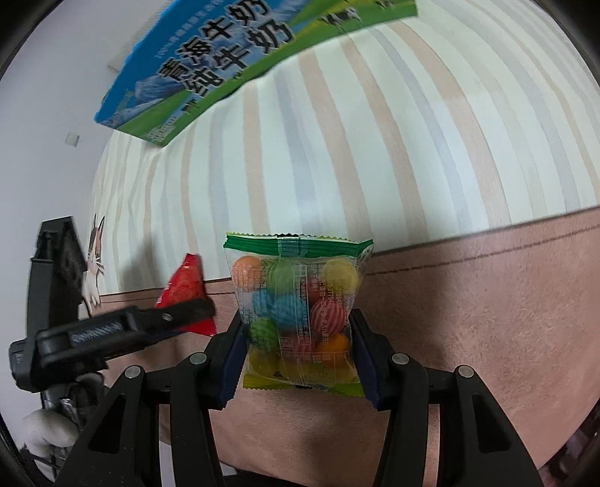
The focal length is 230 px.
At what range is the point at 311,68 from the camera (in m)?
0.142

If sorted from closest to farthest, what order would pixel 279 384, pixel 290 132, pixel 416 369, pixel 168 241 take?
pixel 416 369, pixel 279 384, pixel 290 132, pixel 168 241

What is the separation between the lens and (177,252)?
0.205m

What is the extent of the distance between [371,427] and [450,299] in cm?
10.5

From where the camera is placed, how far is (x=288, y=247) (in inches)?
3.60

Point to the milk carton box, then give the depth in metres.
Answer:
(224, 63), 0.151 metres

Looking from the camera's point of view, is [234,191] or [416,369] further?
[234,191]

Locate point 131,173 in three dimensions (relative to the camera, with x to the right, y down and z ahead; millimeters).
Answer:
(-247, -119, 268)

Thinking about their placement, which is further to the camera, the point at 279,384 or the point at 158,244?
the point at 158,244

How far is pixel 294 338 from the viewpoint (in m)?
0.094

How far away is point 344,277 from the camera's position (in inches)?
3.50

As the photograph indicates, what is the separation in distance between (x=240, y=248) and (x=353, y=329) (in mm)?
61

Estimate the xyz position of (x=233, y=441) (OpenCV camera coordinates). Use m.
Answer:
(-0.064, 0.188, 0.168)

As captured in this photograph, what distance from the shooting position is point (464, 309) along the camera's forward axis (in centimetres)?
10.7

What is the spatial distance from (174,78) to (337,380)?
0.272m

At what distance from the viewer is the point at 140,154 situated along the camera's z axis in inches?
10.33

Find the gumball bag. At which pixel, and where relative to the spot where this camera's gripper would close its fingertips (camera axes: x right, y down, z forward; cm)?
[297, 311], offset (-0.1, -1.3, -3.8)

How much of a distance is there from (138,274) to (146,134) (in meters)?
0.180

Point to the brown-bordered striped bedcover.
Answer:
(412, 149)

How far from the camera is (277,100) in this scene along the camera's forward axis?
0.156m
